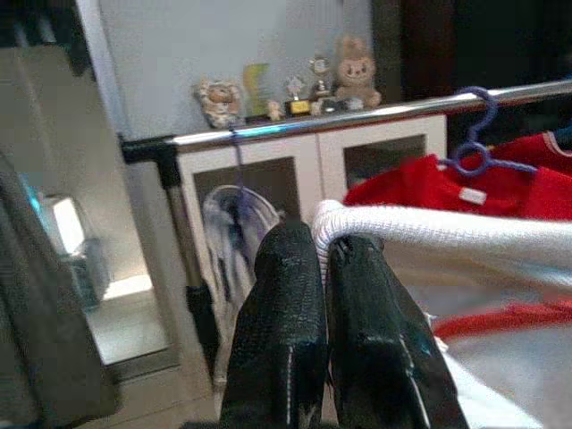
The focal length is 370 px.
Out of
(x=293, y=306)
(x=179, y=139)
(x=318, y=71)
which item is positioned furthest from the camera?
(x=318, y=71)

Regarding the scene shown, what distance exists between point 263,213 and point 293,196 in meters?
0.464

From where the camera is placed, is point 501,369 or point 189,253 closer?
point 501,369

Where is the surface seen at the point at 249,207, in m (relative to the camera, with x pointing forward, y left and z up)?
(0.437, 0.048, 0.007)

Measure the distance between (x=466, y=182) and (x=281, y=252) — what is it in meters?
0.434

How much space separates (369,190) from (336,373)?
45.1 centimetres

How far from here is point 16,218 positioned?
0.903 metres

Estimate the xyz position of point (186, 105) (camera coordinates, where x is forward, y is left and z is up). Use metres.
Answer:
(1.014, 0.290, 0.305)

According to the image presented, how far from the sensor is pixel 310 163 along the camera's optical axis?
2.806 feet

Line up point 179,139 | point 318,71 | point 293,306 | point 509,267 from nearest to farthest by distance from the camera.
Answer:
point 293,306 < point 509,267 < point 179,139 < point 318,71

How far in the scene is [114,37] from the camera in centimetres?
93.3

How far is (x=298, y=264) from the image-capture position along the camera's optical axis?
0.232 feet

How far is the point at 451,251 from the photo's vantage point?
0.086m

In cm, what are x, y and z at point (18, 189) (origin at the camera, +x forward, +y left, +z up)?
(89.4, 67.6, 6.2)

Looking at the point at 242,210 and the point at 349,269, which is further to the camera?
the point at 242,210

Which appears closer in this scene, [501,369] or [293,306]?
[293,306]

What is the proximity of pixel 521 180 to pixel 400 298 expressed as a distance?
1.388ft

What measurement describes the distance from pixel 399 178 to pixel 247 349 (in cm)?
43.6

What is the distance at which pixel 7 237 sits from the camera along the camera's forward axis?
2.938 ft

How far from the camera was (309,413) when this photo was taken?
0.201 feet

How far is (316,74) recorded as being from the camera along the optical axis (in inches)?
41.27

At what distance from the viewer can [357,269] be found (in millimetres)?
72

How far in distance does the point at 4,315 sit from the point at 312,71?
1.066 meters
